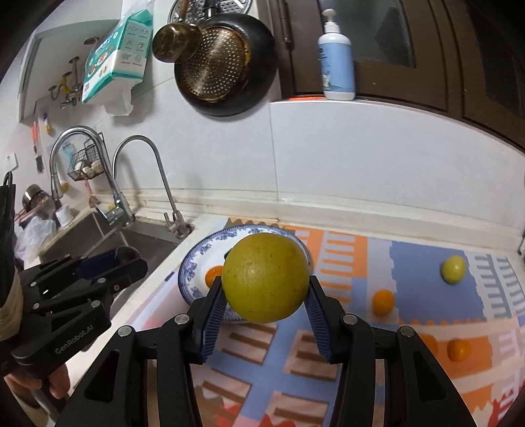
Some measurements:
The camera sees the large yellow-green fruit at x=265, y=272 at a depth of 4 inches.
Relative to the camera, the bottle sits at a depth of 9 inches.
